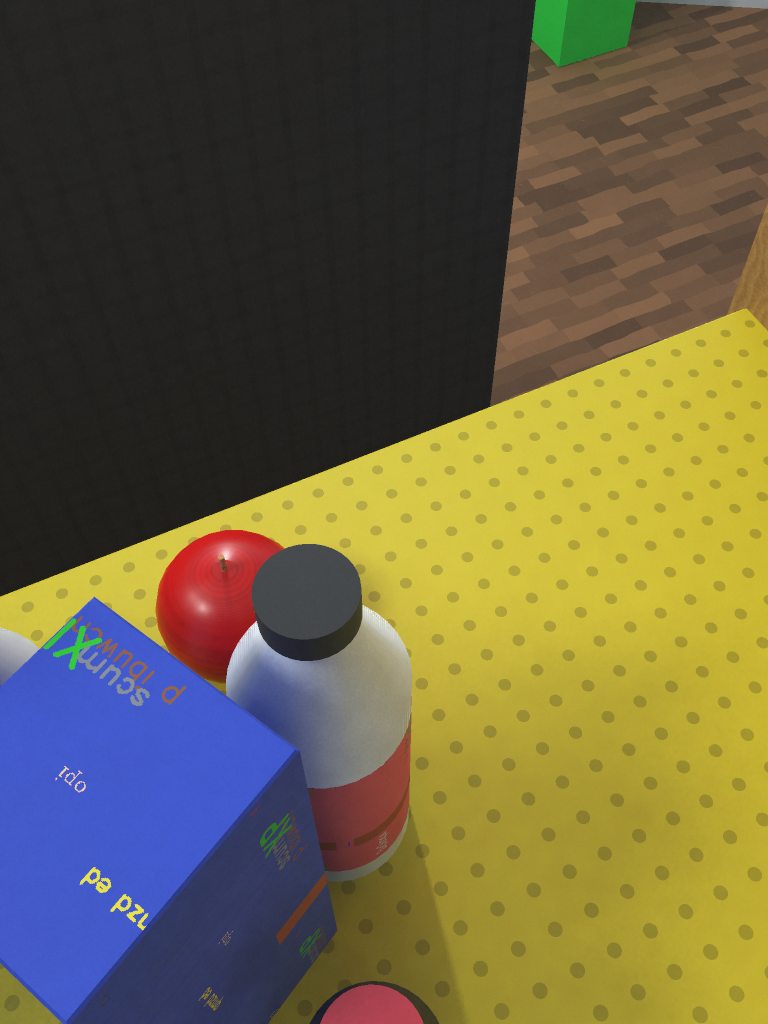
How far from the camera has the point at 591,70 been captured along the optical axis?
7.202 ft

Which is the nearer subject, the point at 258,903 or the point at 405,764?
the point at 258,903

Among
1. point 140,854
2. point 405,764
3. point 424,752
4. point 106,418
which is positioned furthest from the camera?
point 106,418

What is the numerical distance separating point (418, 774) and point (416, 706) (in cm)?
3.1

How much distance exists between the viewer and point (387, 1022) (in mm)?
285

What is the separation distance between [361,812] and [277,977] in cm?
6.6

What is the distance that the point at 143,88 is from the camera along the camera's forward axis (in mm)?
638

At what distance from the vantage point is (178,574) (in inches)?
17.20

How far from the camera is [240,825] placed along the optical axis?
9.65 inches

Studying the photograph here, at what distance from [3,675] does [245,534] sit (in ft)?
0.544

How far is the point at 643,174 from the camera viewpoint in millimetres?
2006

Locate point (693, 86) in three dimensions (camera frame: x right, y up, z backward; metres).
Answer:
(0.638, 0.877, -2.160)

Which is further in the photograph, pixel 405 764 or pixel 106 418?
pixel 106 418

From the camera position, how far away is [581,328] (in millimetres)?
1782

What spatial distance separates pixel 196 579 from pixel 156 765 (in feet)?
0.607

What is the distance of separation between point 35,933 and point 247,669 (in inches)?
4.00

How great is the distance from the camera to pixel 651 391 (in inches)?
22.19

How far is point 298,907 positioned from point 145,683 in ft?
0.381

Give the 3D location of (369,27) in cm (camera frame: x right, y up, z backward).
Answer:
(-0.9, 31.2, -67.5)

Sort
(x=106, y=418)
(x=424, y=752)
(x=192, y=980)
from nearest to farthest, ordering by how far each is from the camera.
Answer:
(x=192, y=980), (x=424, y=752), (x=106, y=418)

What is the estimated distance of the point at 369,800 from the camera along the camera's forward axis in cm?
35.2

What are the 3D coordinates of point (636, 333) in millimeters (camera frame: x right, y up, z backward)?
(427, 302, -1774)

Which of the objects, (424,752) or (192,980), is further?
(424,752)
